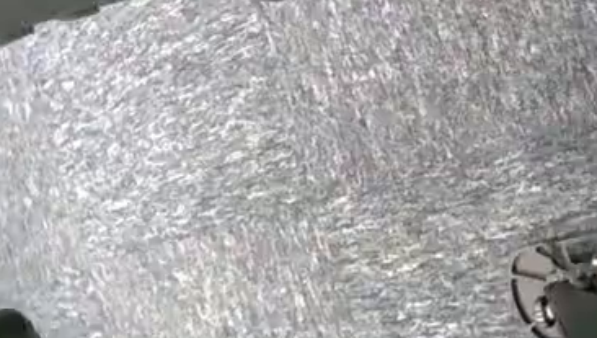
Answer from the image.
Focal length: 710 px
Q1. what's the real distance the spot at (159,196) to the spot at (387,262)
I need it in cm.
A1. The spot at (387,262) lies at a distance from the spot at (159,196) of about 30.4 centimetres.

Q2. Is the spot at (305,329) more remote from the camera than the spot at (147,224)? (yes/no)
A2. No.

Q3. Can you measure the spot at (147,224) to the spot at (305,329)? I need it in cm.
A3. The estimated distance from the spot at (305,329) to the spot at (147,224) is 24.1 centimetres.

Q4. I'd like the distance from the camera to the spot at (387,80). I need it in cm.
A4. The estimated depth of the spot at (387,80) from the camera is 61.9 centimetres.

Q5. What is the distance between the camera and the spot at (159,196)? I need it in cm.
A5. The spot at (159,196) is at a depth of 83.0 centimetres.

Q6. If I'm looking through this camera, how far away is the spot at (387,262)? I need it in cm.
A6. The distance between the lens and the spot at (387,262) is 65.1 centimetres.

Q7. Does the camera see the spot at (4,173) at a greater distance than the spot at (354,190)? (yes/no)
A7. Yes.

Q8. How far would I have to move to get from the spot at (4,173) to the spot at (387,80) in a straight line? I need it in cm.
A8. The 3D distance between the spot at (4,173) and the spot at (387,80) comes to 62.6 centimetres.

